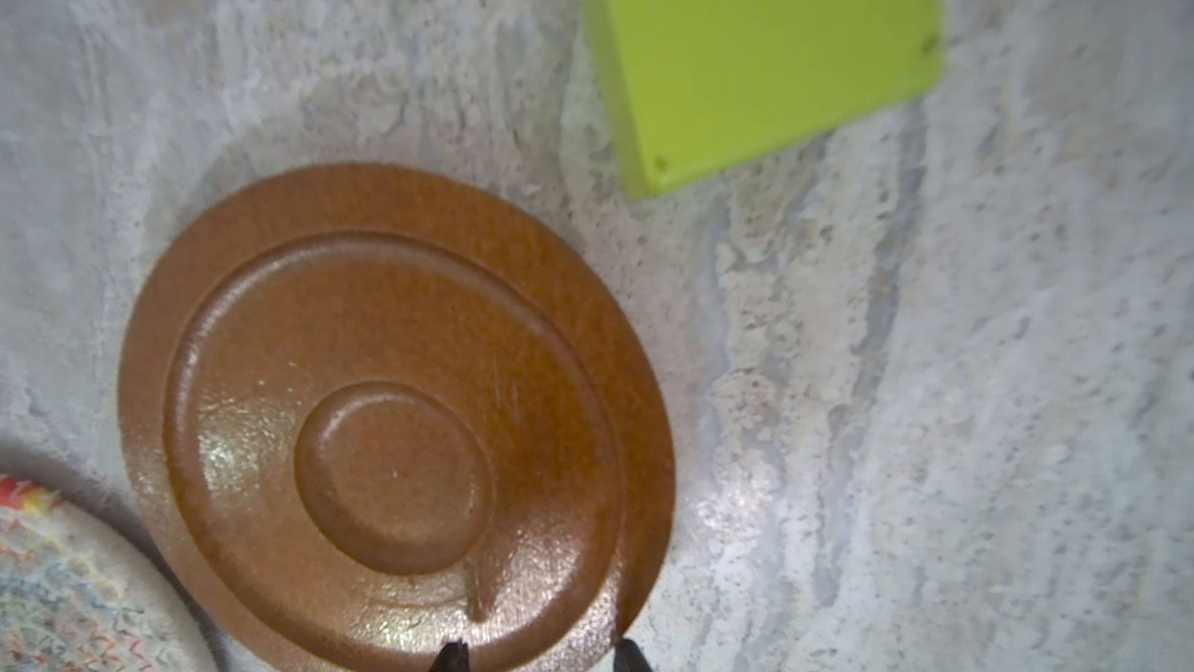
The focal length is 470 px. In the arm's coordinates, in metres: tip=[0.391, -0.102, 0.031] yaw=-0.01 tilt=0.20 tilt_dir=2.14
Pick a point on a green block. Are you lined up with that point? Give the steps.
Green block: at (767, 62)
Spot straight below the gripper: (541, 631)
Offset right in the image ≈ 0.025 m
Offset up in the image ≈ 0.093 m
Image right, in the arm's axes = (cos(yaw), sin(yaw)) = (cos(-0.01), sin(-0.01)) = (1.000, -0.010)
Image up, in the arm's axes = (-sin(yaw), cos(yaw)) = (0.010, 1.000)
Move = offset right × image right + offset up × image up = 0.025 × (1.000, -0.010) + 0.093 × (0.010, 1.000) = (0.026, 0.093) m
Goal = tip + move = (0.391, -0.102) + (0.026, 0.093) = (0.417, -0.009) m
Length of the move = √(0.026² + 0.093²) = 0.097 m
Lined up (within 0.02 m)? 0.097 ≥ 0.02, so no
